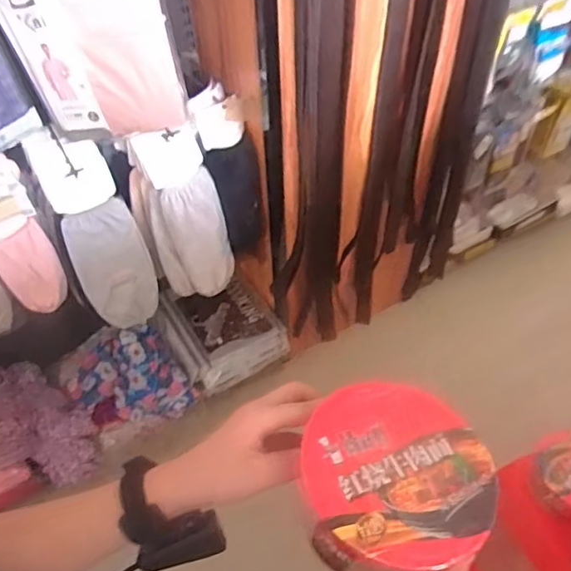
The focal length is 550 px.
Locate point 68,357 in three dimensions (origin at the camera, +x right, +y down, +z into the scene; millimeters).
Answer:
(-596, 199, 1469)

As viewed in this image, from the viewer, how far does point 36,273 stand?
3.482 ft

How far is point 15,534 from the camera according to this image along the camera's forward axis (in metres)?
0.390

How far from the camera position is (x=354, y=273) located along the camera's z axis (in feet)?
4.792

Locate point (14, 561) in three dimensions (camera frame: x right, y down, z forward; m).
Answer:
(-0.199, 0.203, 0.382)

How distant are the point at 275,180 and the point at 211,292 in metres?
0.288

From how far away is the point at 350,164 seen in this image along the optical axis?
1.257 m

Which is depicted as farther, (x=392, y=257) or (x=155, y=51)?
(x=392, y=257)

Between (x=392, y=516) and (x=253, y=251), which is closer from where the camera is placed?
(x=392, y=516)

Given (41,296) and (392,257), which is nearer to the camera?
(41,296)

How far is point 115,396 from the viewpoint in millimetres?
1366

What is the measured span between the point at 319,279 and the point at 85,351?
2.152ft

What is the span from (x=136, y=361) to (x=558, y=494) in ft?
3.158

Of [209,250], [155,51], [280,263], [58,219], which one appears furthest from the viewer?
[280,263]

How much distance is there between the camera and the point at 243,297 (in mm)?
1517

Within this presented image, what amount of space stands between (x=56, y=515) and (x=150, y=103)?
73.0 centimetres

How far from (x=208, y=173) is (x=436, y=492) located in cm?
87.8

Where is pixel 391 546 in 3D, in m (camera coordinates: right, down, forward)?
(0.066, 0.164, 0.341)

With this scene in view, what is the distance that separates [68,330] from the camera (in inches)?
59.75

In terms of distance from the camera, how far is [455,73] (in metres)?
1.253

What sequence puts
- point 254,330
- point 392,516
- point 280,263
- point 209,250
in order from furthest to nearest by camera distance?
point 254,330, point 280,263, point 209,250, point 392,516

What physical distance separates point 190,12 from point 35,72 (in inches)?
13.38

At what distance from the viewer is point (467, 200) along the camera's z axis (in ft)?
5.840
